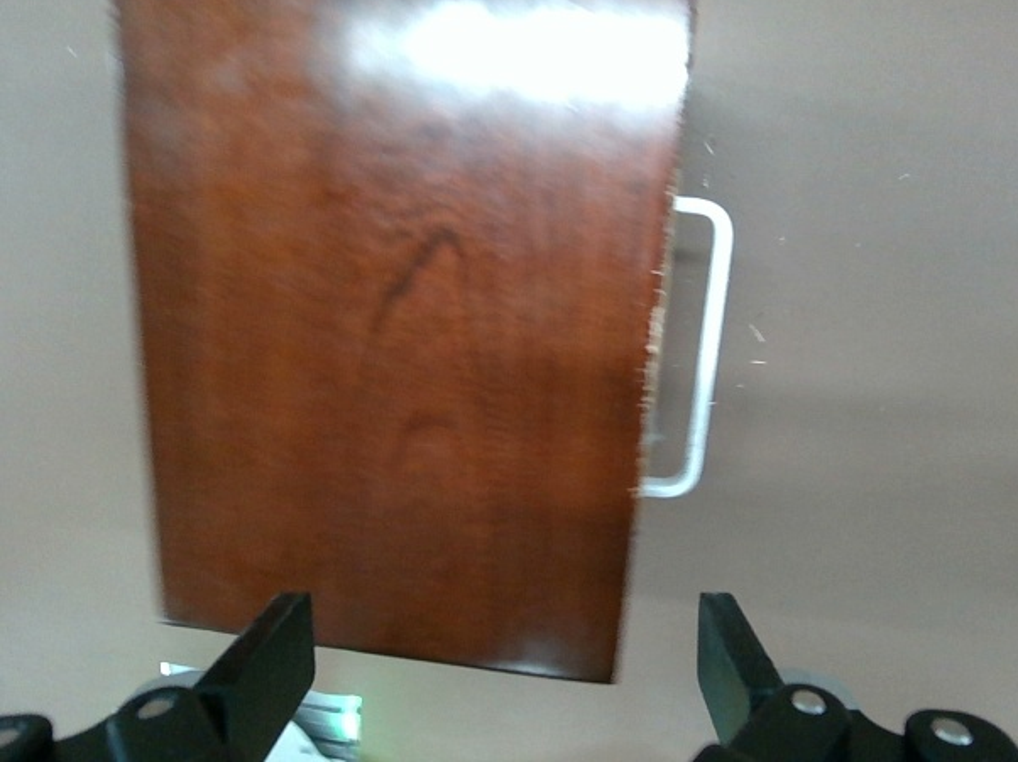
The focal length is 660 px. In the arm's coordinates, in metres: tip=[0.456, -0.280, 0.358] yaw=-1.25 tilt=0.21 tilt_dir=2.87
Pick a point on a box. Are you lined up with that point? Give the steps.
Box: at (399, 306)
Spot straight below the gripper: (562, 411)
Error right in the image ≈ -0.076 m
Error up in the image ≈ 0.051 m
Image right, in the arm's axes = (cos(yaw), sin(yaw)) = (cos(-1.25), sin(-1.25)) = (0.315, -0.949)
Image up, in the arm's axes = (-sin(yaw), cos(yaw)) = (0.949, 0.315)
Move = error right × image right + error up × image up = -0.076 × (0.315, -0.949) + 0.051 × (0.949, 0.315) = (0.024, 0.088) m
Goal = tip + move = (0.456, -0.280) + (0.024, 0.088) = (0.480, -0.192) m
Length of the move = √(0.024² + 0.088²) = 0.091 m
Lined up (within 0.02 m)? 0.091 ≥ 0.02, so no
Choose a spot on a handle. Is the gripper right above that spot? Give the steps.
Handle: at (707, 350)
Spot straight below the gripper: (562, 411)
Error right in the image ≈ 0.076 m
Error up in the image ≈ 0.012 m
Image right, in the arm's axes = (cos(yaw), sin(yaw)) = (cos(-1.25), sin(-1.25)) = (0.315, -0.949)
Image up, in the arm's axes = (-sin(yaw), cos(yaw)) = (0.949, 0.315)
Move = error right × image right + error up × image up = 0.076 × (0.315, -0.949) + 0.012 × (0.949, 0.315) = (0.035, -0.068) m
Goal = tip + move = (0.456, -0.280) + (0.035, -0.068) = (0.491, -0.348) m
Length of the move = √(0.035² + (-0.068)²) = 0.076 m
Lined up (within 0.02 m)? 0.076 ≥ 0.02, so no
